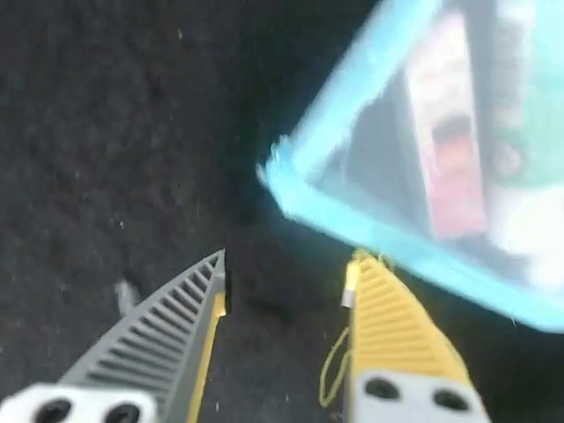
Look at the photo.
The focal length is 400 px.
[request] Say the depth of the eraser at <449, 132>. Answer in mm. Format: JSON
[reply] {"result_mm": 120}
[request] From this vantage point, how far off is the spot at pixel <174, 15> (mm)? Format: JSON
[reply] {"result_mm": 105}
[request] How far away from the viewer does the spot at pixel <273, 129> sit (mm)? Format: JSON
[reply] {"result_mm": 118}
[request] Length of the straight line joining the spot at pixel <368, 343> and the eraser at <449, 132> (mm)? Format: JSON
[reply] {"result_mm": 68}
